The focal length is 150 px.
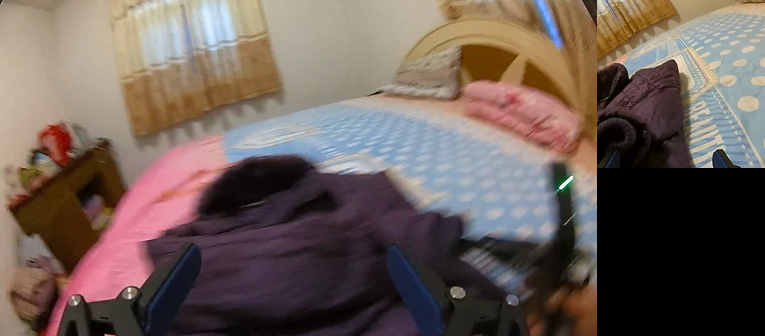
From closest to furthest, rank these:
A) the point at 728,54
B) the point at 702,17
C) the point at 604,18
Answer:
the point at 728,54 < the point at 702,17 < the point at 604,18

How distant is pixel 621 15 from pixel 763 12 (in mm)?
1682

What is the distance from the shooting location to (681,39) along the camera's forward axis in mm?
656

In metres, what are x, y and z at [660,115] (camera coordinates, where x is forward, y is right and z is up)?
(0.187, -0.026, -0.040)

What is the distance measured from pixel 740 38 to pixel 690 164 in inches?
14.46

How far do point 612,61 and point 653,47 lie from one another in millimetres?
1425

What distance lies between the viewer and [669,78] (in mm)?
250

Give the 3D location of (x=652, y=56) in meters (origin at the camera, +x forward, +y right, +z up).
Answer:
(0.626, -0.120, 0.123)

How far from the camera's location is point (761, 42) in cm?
31.2

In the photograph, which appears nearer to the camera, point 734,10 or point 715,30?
point 715,30

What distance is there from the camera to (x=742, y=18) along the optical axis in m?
0.58

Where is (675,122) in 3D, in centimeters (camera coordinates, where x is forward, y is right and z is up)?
(17.9, -0.6, -4.8)

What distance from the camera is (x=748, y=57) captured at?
0.902 ft

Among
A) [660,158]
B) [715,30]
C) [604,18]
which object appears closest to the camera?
[660,158]

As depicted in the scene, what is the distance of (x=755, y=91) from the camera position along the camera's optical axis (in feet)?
0.63

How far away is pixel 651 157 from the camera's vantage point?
140mm

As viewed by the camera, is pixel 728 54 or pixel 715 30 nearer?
pixel 728 54

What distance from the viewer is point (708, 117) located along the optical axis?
0.627ft

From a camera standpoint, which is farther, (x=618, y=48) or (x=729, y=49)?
(x=618, y=48)

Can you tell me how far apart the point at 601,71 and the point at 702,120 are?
1.133ft

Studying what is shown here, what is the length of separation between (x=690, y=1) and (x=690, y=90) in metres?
1.84

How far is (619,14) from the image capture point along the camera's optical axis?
1.66 metres
